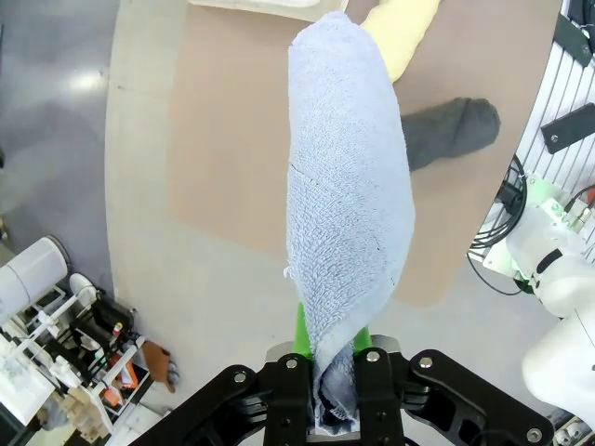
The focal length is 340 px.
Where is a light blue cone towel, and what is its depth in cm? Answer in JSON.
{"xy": [349, 205], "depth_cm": 13.6}
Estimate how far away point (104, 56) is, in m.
1.487
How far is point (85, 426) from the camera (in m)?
1.953
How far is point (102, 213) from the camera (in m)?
2.004
